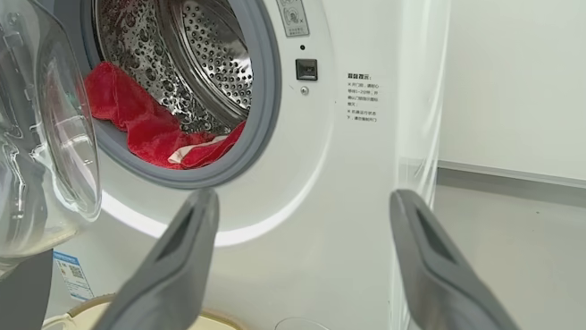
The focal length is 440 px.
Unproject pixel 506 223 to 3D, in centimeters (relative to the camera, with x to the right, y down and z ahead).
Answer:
(45.3, 12.4, 92.5)

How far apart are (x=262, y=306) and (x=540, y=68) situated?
28.01 inches

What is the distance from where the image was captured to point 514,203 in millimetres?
994

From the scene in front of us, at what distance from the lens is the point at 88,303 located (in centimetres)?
60.6

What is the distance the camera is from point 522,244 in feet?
2.793

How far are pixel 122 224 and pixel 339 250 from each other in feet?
1.071

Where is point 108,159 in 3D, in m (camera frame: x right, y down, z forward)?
(-0.256, -0.007, 0.600)

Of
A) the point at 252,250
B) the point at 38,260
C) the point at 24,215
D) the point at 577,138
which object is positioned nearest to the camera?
the point at 24,215

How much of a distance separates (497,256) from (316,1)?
64.7 centimetres

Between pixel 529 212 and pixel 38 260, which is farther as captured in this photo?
pixel 529 212

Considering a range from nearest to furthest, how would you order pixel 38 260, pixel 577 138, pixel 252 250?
pixel 38 260 < pixel 252 250 < pixel 577 138

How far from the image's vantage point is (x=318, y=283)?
52.7 centimetres

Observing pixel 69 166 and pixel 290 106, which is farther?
pixel 290 106

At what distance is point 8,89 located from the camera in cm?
33.5

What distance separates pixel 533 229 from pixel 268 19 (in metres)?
0.744

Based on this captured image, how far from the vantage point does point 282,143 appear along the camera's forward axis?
0.482 m

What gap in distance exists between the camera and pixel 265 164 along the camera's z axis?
0.502 meters

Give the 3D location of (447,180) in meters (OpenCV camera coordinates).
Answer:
(0.381, 0.038, 1.086)

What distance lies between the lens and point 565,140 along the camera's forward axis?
2.946ft

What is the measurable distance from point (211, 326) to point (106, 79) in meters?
0.373

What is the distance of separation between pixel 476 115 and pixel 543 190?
0.887 feet

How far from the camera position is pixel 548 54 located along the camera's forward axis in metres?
0.855

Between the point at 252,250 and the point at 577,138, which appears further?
the point at 577,138
